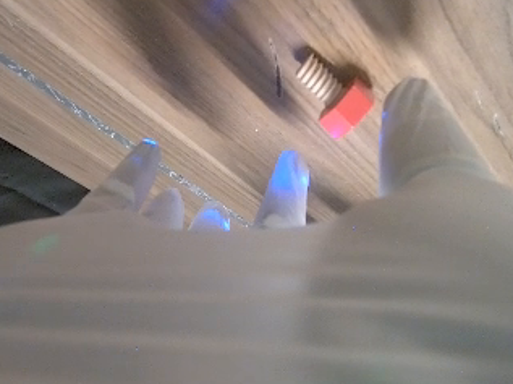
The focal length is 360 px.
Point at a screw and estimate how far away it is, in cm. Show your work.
Position in the image: (348, 99)
Endpoints: (301, 63), (358, 120)
Size in pixels = sqrt((358 - 301)^2 + (120 - 63)^2) = 81 px
True size: about 3.5 cm
Depth = focal length * true size / size in pixels = 360 * 3.5 / 81 = 15.6 cm
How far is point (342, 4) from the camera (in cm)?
13.5
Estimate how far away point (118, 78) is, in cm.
24.4
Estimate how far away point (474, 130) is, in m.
0.163
